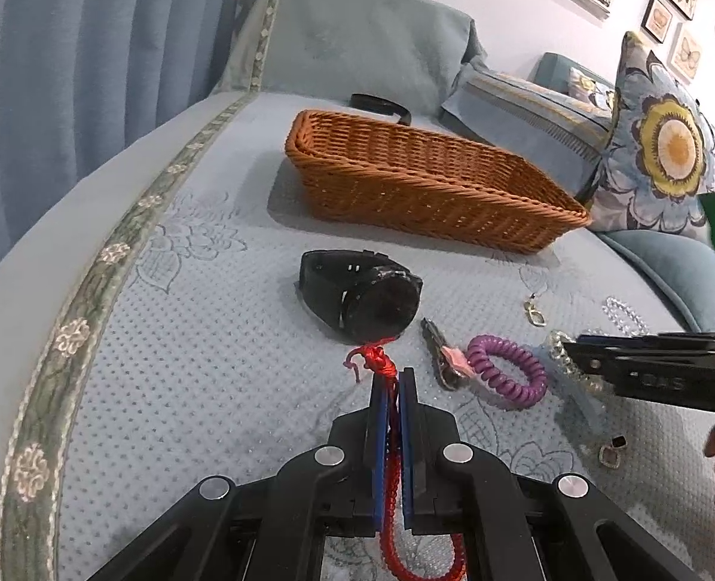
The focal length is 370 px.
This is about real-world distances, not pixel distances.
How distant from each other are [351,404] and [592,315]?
0.235m

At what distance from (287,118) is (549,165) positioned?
53.3 cm

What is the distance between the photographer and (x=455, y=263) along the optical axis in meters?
0.294

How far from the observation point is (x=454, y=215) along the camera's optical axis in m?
0.299

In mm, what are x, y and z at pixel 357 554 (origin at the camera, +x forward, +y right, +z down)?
(114, -3, 100)

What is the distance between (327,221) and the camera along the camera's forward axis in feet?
1.010

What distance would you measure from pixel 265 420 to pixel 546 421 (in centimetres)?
14.9

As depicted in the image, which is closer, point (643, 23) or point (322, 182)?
point (322, 182)

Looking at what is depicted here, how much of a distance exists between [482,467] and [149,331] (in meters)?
0.179

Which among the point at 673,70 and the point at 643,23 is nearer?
the point at 643,23

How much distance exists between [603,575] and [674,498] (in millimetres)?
202

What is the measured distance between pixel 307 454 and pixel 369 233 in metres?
0.242

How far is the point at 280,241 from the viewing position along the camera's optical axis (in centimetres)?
27.0

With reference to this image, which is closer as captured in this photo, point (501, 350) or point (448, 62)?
point (501, 350)

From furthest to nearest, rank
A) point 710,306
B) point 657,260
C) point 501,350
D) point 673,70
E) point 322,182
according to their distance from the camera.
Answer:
point 673,70, point 657,260, point 710,306, point 322,182, point 501,350

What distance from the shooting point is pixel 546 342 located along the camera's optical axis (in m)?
0.231

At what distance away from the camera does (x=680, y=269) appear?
0.390 m

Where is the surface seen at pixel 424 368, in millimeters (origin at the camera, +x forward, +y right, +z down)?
(196, 36, 43)

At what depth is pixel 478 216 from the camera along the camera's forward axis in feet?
0.977

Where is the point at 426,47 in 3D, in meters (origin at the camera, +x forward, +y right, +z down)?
(1.025, 0.211, -0.819)

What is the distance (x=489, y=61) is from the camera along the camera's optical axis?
1.216m

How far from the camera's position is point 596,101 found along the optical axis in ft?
3.491

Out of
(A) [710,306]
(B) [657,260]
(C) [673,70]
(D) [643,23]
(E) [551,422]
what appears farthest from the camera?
(C) [673,70]
